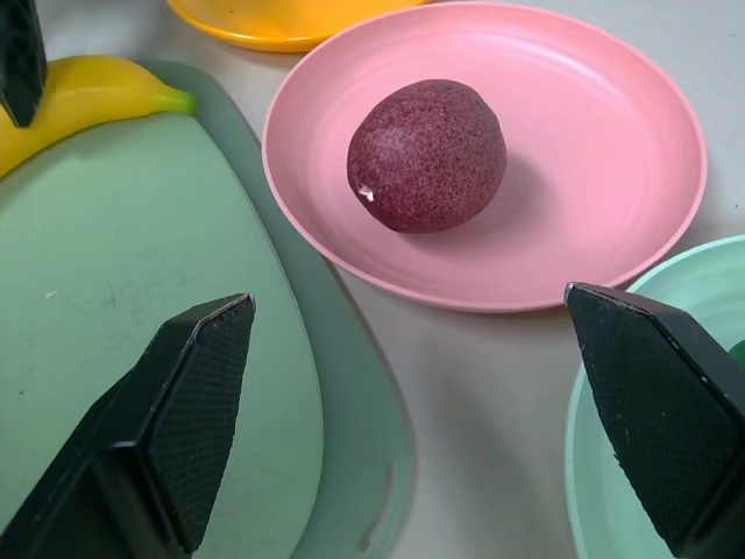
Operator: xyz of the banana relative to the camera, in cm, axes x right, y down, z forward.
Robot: -14.8, -10.0, 24.2
